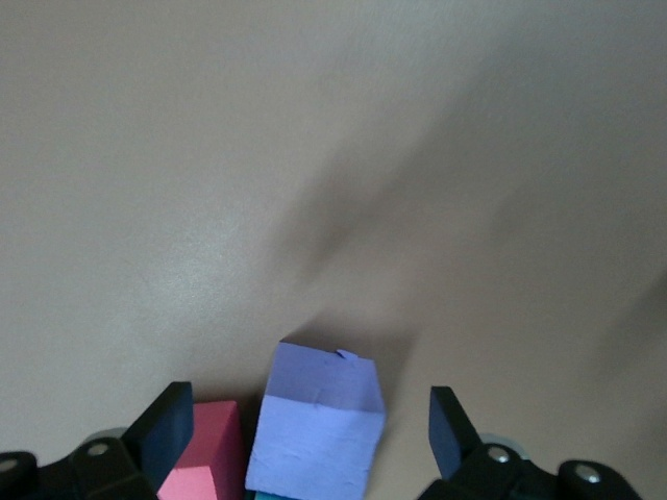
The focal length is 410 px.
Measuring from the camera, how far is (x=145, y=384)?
0.264 m

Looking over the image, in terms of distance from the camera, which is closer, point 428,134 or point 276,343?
point 428,134

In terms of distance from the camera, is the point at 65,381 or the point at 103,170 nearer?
the point at 103,170

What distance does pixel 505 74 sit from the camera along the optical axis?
0.220 metres

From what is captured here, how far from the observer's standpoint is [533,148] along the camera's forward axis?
0.750 ft

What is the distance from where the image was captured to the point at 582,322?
252mm

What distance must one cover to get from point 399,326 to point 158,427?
16.1 centimetres

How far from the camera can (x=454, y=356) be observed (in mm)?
258

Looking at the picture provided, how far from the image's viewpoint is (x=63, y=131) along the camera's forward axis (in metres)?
0.227

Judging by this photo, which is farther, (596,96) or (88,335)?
(88,335)

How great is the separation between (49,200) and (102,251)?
4.1cm

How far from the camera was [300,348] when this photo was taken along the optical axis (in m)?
0.253

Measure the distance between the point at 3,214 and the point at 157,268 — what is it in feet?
0.311

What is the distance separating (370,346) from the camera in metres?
0.257

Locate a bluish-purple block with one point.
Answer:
[318,431]

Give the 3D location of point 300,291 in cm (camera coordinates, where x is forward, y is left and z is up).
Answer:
(24.9, 2.2, -2.3)

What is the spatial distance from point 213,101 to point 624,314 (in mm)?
279

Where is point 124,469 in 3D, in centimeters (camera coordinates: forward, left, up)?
(9.4, 5.0, -5.1)
